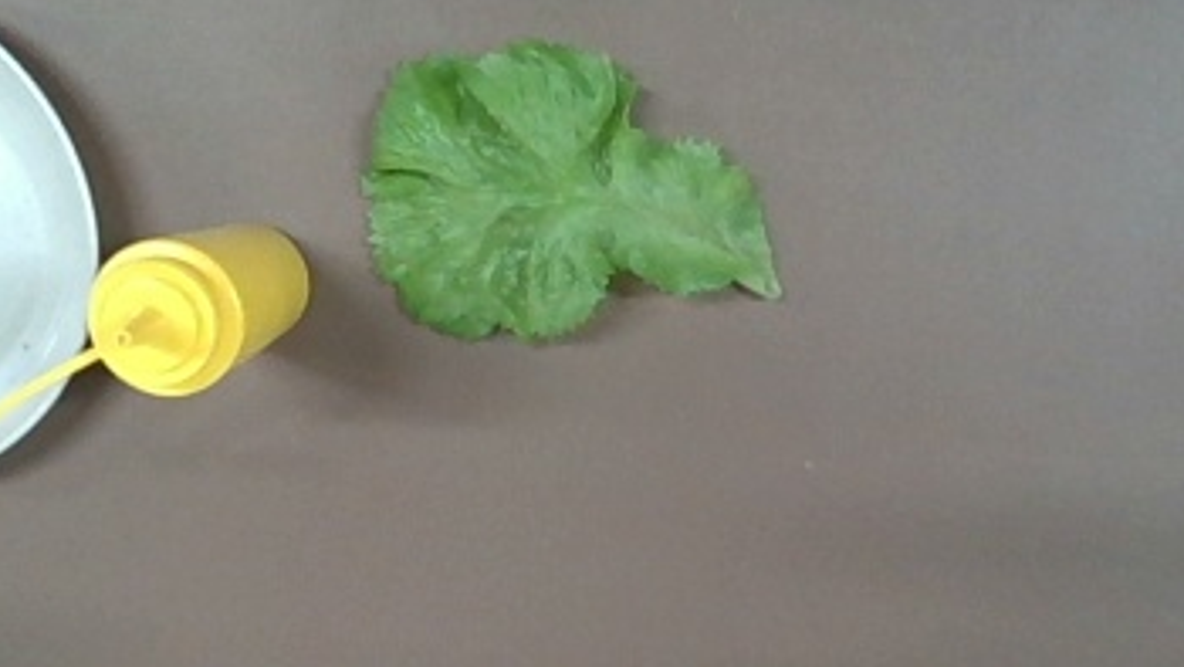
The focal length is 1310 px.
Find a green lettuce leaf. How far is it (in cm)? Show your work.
Pixel: (515, 184)
Edges: (371, 218), (724, 159)
Size in pixels = √((724 − 371)² + (218 − 159)²) = 358 px
Real size ≈ 14.2 cm
Depth = focal length × real size ÷ size in pixels = 1310 × 14.2 ÷ 358 = 52.0 cm
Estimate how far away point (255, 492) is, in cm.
55.4
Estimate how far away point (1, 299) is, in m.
0.53
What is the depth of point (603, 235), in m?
0.51
